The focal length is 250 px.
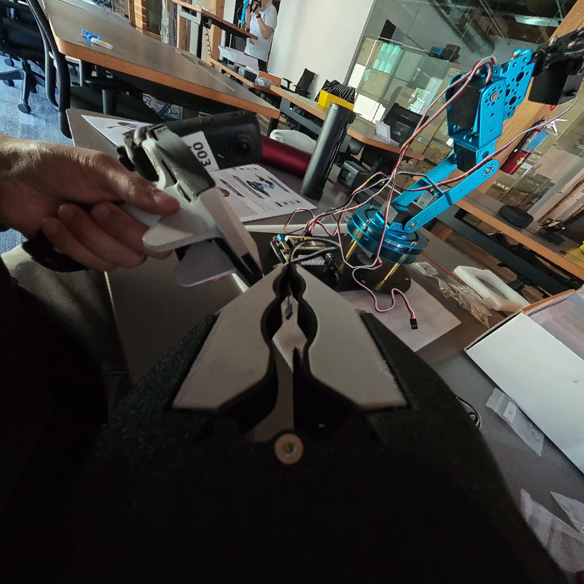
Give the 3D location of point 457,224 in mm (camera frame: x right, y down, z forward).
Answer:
(810, -332, 1197)

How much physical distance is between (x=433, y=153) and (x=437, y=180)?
4389mm

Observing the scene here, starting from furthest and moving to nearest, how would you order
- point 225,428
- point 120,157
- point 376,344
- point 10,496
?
point 120,157 > point 10,496 > point 376,344 > point 225,428

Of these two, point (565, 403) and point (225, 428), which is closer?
point (225, 428)

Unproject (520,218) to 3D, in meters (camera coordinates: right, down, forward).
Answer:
(0.975, -0.312, 1.045)

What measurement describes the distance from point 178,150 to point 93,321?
9.86 inches

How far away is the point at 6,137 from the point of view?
0.17m

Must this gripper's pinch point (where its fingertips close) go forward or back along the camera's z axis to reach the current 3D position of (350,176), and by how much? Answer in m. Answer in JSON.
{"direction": "forward", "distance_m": 0.575}

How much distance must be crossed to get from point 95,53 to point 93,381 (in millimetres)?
985

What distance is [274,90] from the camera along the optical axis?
204.4 cm

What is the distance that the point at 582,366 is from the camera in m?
0.25

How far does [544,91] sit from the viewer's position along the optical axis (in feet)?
0.90

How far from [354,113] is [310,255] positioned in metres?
0.36

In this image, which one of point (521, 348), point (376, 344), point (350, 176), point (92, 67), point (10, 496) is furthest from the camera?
point (92, 67)

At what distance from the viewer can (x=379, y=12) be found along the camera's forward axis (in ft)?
13.29

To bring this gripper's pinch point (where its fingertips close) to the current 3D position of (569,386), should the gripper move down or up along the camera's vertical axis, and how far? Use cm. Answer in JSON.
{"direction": "down", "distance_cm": 11.3}

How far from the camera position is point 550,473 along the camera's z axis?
0.24m

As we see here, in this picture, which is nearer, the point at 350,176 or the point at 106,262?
the point at 106,262

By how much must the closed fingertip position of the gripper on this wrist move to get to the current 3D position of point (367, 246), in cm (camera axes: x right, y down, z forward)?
(10.8, -4.9, 19.6)

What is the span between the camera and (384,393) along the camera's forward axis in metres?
0.07

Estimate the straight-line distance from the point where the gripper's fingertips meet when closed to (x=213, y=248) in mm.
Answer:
81

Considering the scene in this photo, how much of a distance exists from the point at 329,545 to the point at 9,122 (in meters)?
2.87

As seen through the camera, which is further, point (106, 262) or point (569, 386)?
point (569, 386)

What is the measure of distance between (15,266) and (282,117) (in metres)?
5.54

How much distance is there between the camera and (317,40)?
4.90 metres

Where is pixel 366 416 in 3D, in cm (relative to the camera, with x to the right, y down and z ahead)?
(1.9, 3.1, 6.2)

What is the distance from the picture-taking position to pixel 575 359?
0.25 m
